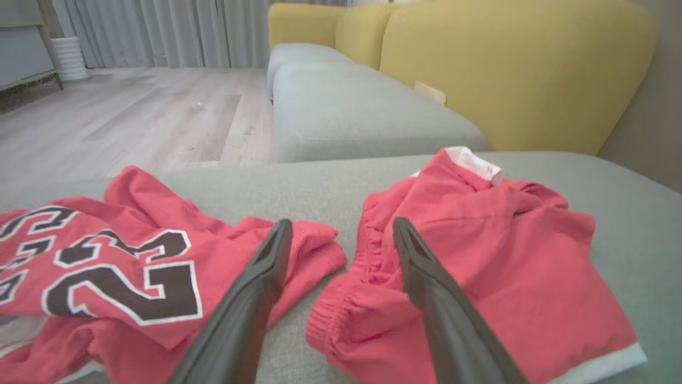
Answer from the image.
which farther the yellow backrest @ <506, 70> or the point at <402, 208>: the yellow backrest @ <506, 70>
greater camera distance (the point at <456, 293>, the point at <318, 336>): the point at <318, 336>
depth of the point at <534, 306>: 7.2 in
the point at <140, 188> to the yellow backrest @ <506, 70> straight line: 33.3 in
